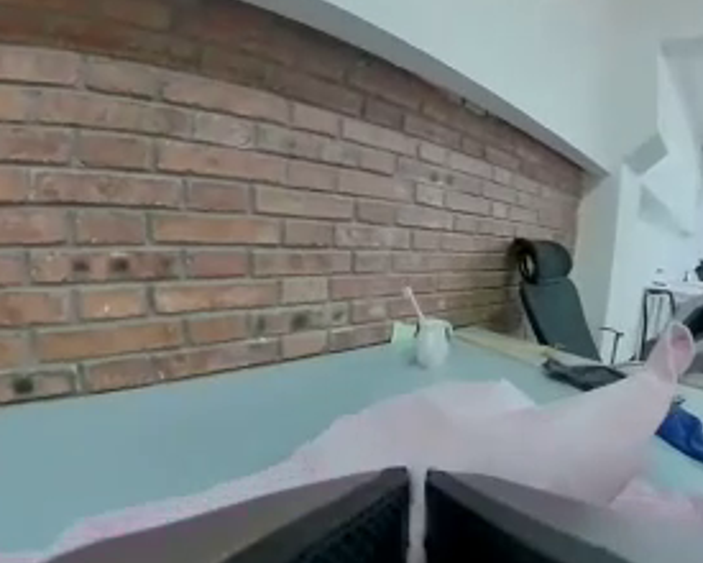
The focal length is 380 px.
The point at column 149, row 93 sits 57 centimetres from the camera.
Comparing how far the point at column 111, row 308 and the point at column 637, row 282 are from the camera, the farther is the point at column 637, row 282.
The depth of the point at column 576, row 339 is 122 centimetres.
Depth-wise, of the point at column 116, row 492 and the point at column 108, row 144, the nearer is the point at column 116, row 492.
The point at column 305, row 326 sits 82 centimetres from the camera.
Measured point to point, the point at column 149, row 93 and the point at column 305, row 326 are 52 centimetres apart.
The distance of the point at column 637, row 282 from the point at column 576, row 339 is about 114 centimetres.
As the crow flies, the point at column 108, row 144 to the point at column 111, row 308 is 26 centimetres.
